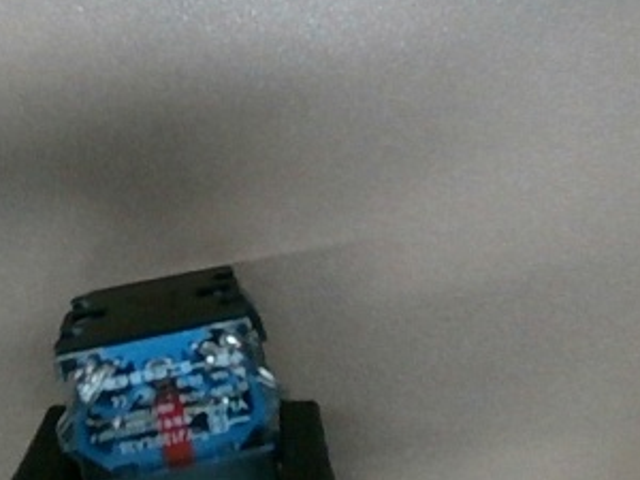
Let me know the depth of the point at (201, 297). Roughly is fine. Tell me briefly.
Answer:
About 154 mm.
How far away from the viewer does the point at (378, 391) sit? Roughly is fine. Tell me briefly.
Answer:
Depth: 172 mm.
Work out how far the button located at (169, 406) is from the camera's viewpoint. Roughly is fine. Answer in a sentence.
Answer:
It's 146 mm away.
Tell me the distance from the viewpoint to the point at (116, 50). Roughly is fine. Answer in a sentence.
Answer:
The point at (116, 50) sits about 147 mm away.
What's the range from the camera to the point at (272, 56)? Roughly is fine. Tell me briefly.
Answer:
About 152 mm.
If you stretched a string from the button located at (169, 406) straight to the point at (378, 391), how long would it be? Roughly is fine. Tell me briefly.
Answer:
Just about 46 mm.
